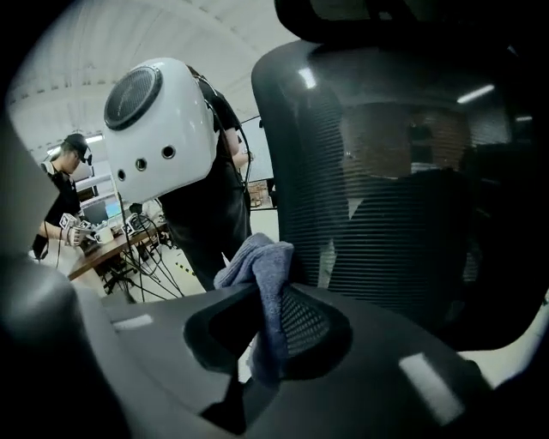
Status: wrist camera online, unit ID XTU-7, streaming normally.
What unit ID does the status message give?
The unit ID given is XTU-7.
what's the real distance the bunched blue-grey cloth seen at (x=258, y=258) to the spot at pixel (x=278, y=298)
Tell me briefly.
Just about 38 mm.
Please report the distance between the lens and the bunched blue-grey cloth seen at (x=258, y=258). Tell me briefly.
Somewhere near 97 mm.
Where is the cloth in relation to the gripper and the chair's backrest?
The cloth is between the gripper's jaws, next to the chair's backrest.
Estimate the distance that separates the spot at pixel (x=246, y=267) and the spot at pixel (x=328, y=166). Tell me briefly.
124 mm
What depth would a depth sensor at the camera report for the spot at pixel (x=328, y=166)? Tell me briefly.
Roughly 126 mm from the viewpoint.
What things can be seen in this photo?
There is a gripper, a cloth, a black mesh chair, a white robot part with a round dark grille, a person in a cap, a table and some cables.
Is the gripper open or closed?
Closed on the cloth
